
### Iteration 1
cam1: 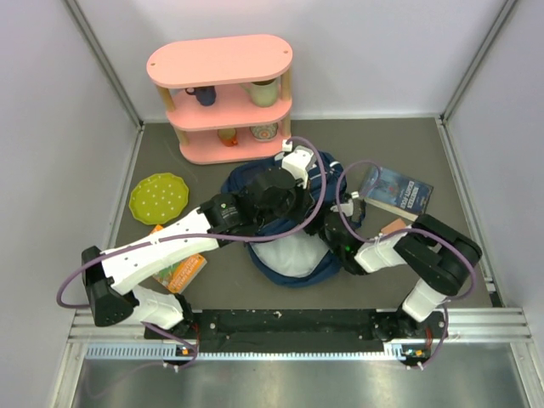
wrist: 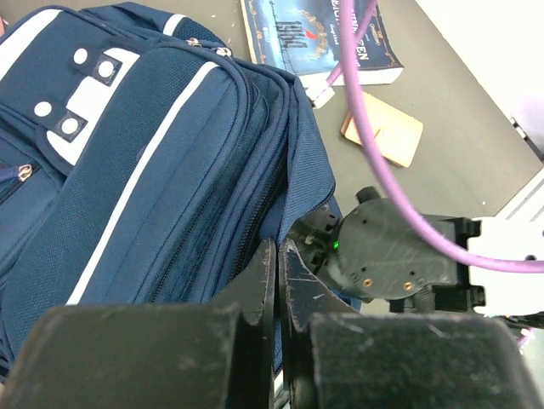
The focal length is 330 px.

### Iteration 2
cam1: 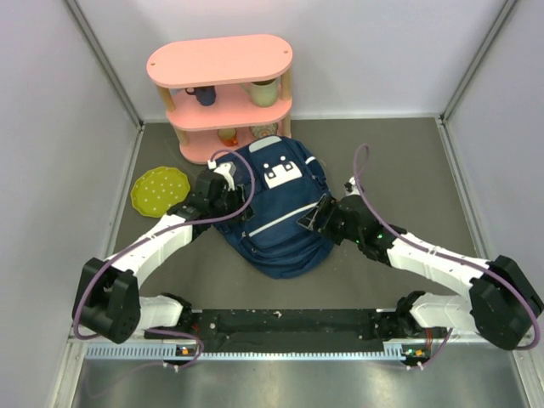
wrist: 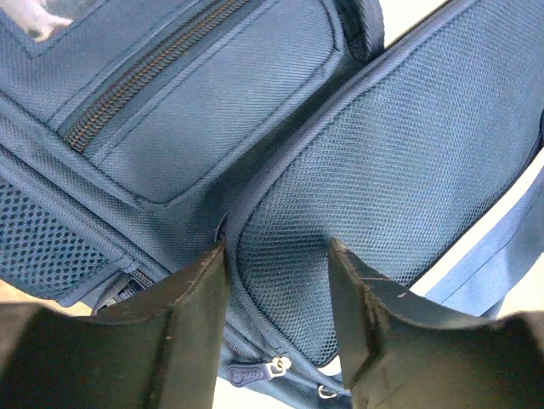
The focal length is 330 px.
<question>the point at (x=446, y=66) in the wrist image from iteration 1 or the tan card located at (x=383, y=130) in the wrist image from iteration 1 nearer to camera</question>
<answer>The tan card located at (x=383, y=130) in the wrist image from iteration 1</answer>
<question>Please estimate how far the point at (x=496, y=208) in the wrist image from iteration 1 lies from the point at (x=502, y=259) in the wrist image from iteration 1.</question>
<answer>377 mm</answer>
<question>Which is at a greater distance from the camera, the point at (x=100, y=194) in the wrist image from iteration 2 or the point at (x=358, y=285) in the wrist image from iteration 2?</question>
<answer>The point at (x=100, y=194) in the wrist image from iteration 2</answer>
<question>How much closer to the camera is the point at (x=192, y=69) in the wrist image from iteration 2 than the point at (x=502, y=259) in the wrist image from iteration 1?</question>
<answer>73 mm</answer>
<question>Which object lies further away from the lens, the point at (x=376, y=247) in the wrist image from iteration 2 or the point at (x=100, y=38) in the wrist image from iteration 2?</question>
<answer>The point at (x=376, y=247) in the wrist image from iteration 2</answer>
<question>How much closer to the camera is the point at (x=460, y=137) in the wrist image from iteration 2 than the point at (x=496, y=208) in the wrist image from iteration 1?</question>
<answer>342 mm</answer>
